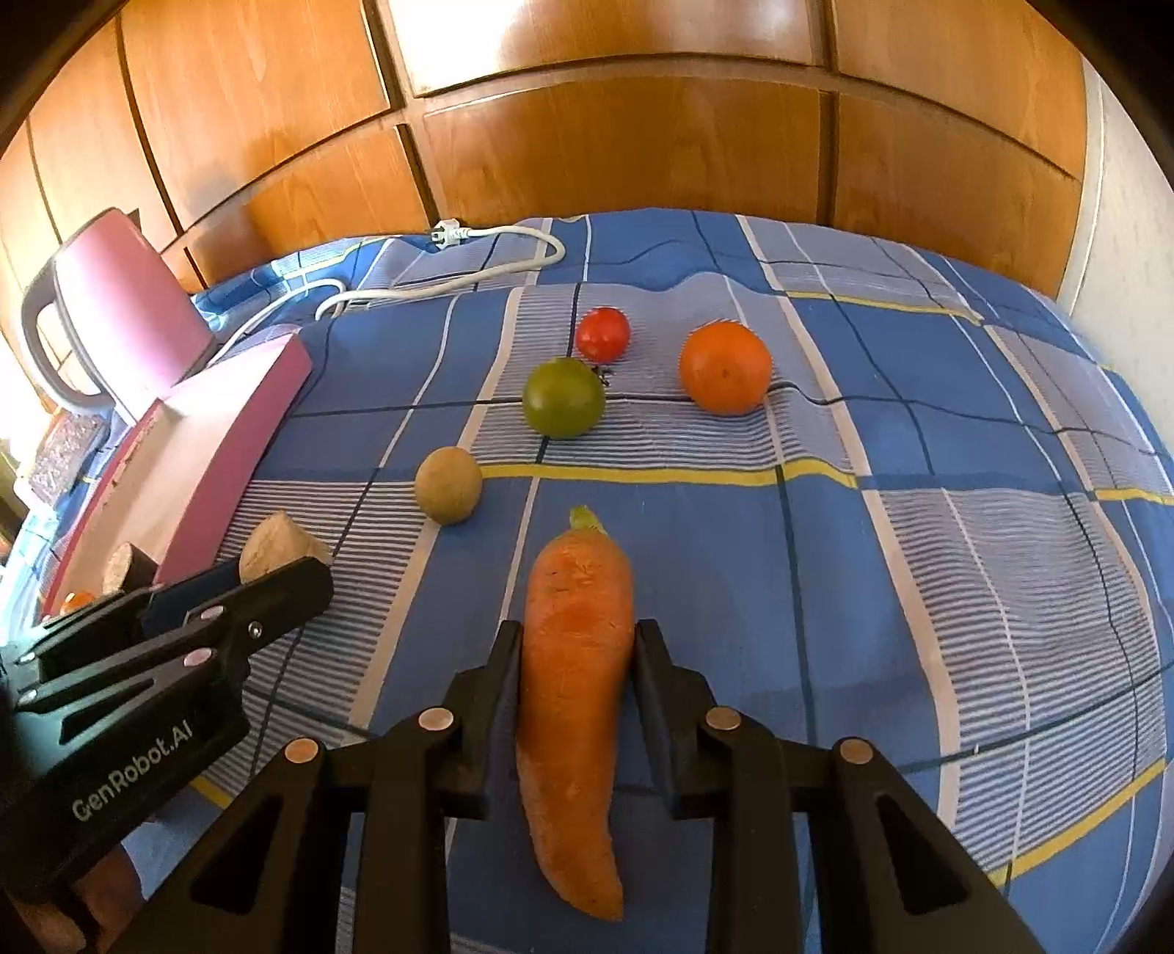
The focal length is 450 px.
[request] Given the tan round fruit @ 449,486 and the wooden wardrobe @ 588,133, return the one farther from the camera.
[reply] wooden wardrobe
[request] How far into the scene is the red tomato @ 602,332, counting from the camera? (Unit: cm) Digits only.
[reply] 20.3
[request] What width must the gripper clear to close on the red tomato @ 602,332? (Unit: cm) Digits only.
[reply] 2.7
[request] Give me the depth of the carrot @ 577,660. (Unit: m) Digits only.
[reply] 0.101
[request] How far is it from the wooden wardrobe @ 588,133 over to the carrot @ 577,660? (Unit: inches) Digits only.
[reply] 16.5
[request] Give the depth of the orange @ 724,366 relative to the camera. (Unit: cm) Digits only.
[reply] 16.2
